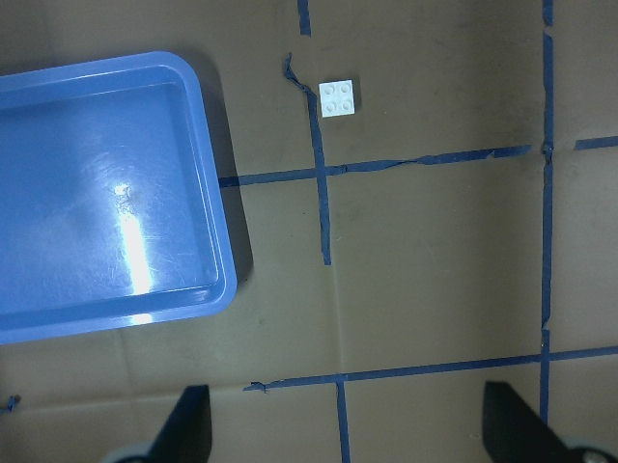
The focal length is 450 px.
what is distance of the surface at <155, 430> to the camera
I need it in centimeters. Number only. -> 53.2
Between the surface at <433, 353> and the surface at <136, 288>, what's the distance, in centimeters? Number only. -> 34.2
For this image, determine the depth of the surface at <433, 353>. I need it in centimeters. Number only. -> 51.3
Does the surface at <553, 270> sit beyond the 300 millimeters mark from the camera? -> yes
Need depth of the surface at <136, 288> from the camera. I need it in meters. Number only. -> 0.492
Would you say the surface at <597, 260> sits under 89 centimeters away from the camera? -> yes
